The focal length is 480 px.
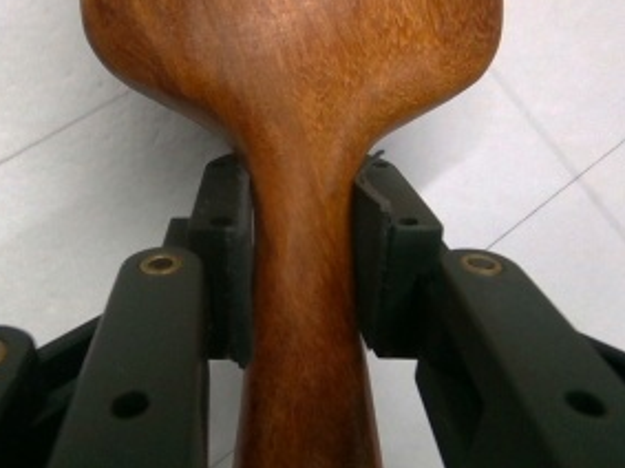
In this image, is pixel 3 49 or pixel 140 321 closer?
pixel 140 321

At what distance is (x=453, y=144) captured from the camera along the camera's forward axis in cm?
14.6

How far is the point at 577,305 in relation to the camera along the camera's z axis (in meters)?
0.14

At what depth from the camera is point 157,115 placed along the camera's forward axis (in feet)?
0.42

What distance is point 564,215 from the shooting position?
0.15 meters

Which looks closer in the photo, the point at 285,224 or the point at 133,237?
the point at 285,224

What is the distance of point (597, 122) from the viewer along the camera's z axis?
159 millimetres

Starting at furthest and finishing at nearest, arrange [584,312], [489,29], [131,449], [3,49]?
[584,312]
[3,49]
[489,29]
[131,449]

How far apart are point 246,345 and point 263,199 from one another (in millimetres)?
27

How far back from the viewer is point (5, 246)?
113 millimetres

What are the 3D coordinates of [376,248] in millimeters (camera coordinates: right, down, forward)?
(10, 2, 81)

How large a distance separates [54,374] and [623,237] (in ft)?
0.52

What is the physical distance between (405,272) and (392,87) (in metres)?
0.04

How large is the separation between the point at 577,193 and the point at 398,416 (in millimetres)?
86

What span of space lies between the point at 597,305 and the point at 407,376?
0.06 meters

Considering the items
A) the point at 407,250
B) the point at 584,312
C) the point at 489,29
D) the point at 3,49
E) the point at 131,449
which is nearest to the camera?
the point at 131,449

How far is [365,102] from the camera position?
92 millimetres

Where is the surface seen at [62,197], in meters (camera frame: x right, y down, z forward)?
(-0.065, -0.009, 0.118)

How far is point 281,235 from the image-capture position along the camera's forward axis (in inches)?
3.48

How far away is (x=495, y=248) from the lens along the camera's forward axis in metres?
0.14

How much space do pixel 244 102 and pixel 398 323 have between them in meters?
0.05

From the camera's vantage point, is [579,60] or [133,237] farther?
[579,60]

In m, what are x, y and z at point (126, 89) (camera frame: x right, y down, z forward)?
(-0.051, -0.040, 0.128)
